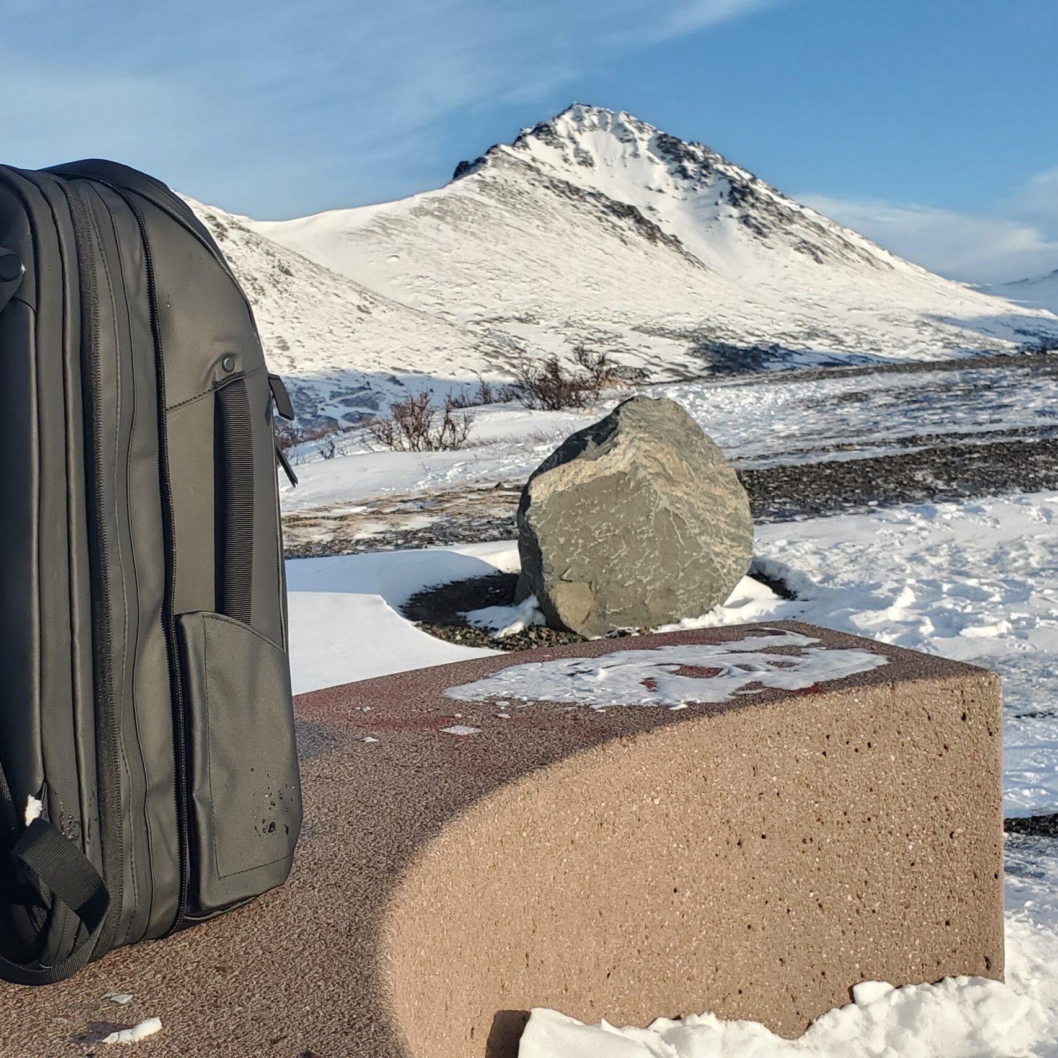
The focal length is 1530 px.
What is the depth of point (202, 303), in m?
0.960
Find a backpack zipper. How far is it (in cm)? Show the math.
Location: (102, 573)
Edge pixels: (70, 186), (114, 941)
Apparent span = sqrt((114 - 70)^2 + (941 - 186)^2) = 756 px
Real span: about 45.1 cm
Depth = focal length * real span / apparent span = 1530 * 45.1 / 756 = 91.3 cm
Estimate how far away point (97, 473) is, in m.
0.911
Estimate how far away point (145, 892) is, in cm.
93.2
